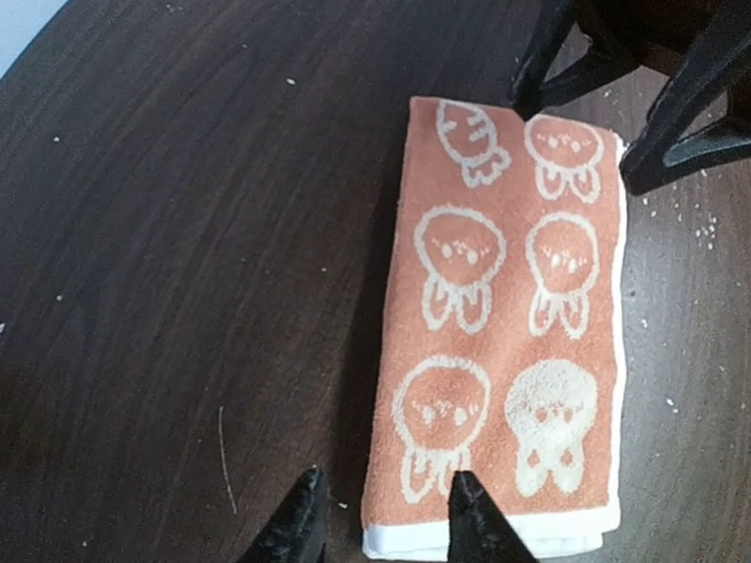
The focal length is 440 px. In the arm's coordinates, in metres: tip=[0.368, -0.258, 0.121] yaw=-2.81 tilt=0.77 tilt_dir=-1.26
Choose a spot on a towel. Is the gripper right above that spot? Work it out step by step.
Towel: at (504, 374)
Going straight down, the gripper lands at: (383, 456)
Error right in the picture ≈ 0.057 m
Error up in the picture ≈ 0.037 m
Picture right, in the arm's axes = (cos(yaw), sin(yaw)) = (cos(-2.81), sin(-2.81)) = (-0.946, -0.326)
Picture up, in the arm's axes = (-sin(yaw), cos(yaw)) = (0.326, -0.946)
Move = error right × picture right + error up × picture up = 0.057 × (-0.946, -0.326) + 0.037 × (0.326, -0.946) = (-0.042, -0.054) m
New position = tip + move = (0.368, -0.258) + (-0.042, -0.054) = (0.326, -0.312) m
Length of the move = √((-0.042)² + (-0.054)²) = 0.068 m
Lined up (within 0.02 m)? 0.068 ≥ 0.02, so no
